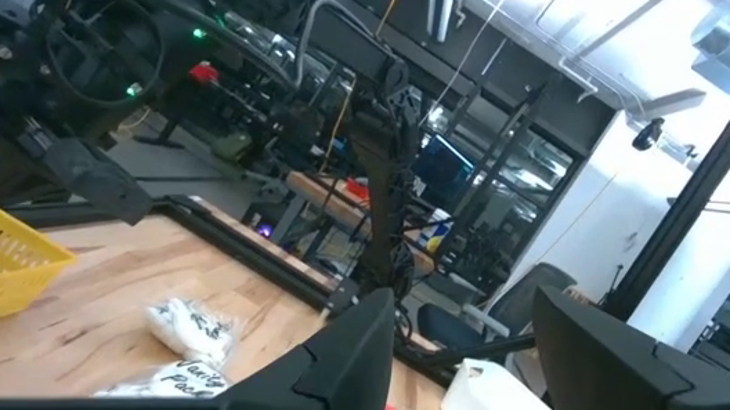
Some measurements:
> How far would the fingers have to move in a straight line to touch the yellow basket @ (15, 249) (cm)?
43.7 centimetres
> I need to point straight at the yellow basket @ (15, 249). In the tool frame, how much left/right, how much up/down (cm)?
left by 35.4 centimetres; down by 8.7 centimetres
